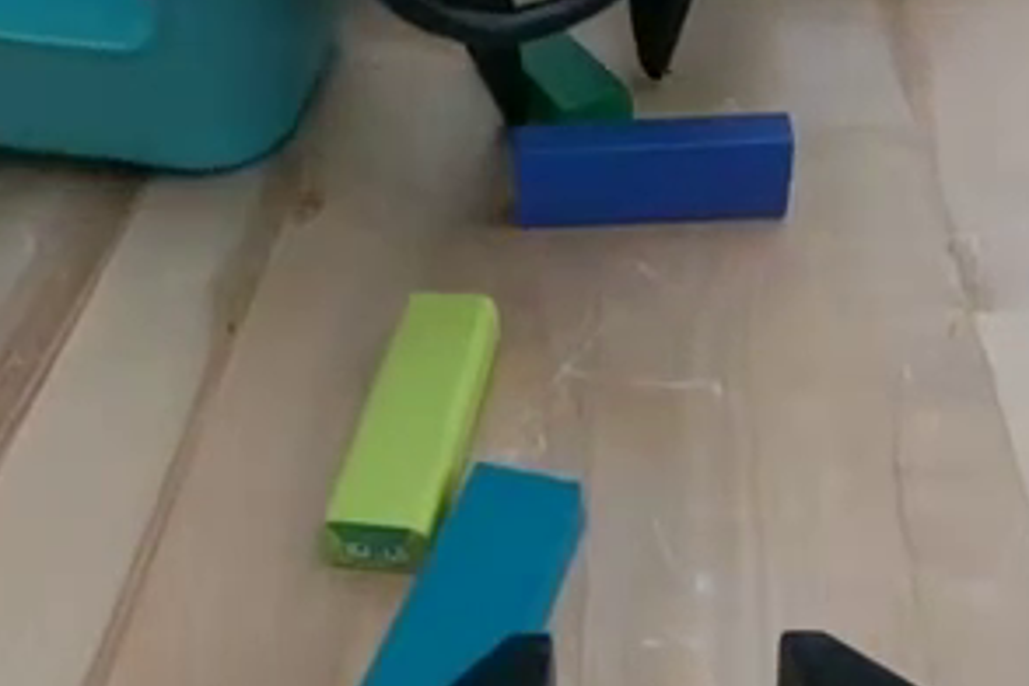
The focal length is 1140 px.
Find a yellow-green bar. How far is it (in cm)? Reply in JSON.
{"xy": [404, 453], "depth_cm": 24.5}
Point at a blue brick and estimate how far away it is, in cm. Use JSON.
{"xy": [663, 166], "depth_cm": 30.7}
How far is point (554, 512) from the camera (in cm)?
23.1
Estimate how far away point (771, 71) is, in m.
0.37
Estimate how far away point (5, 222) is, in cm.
34.4
